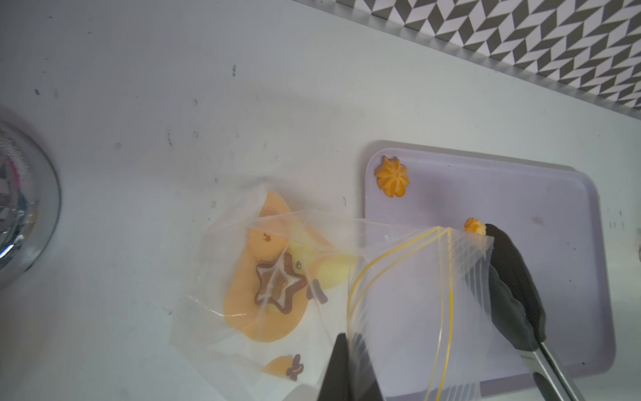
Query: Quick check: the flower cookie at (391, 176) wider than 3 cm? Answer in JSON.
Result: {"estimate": true}
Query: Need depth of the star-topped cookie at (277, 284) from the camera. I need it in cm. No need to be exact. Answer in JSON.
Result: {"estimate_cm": 21}
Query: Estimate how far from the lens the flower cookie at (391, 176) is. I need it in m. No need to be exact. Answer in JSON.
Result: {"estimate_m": 0.27}
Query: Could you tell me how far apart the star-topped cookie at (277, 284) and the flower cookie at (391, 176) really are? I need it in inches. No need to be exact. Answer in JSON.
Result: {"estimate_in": 7}
